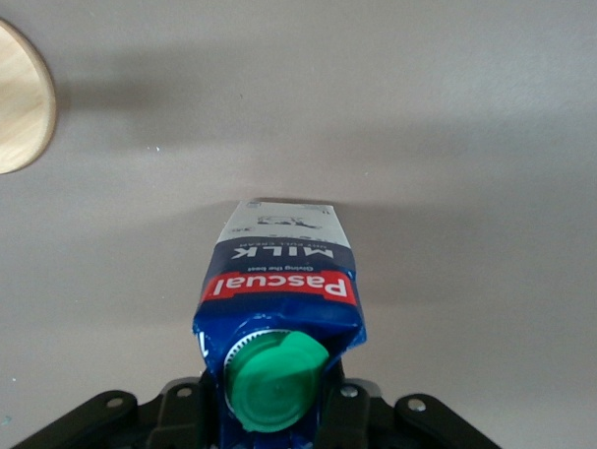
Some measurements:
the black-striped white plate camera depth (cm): not visible
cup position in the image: no cup in this image
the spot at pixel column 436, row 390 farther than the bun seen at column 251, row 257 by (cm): can't see any bun
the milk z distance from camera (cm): 14.4
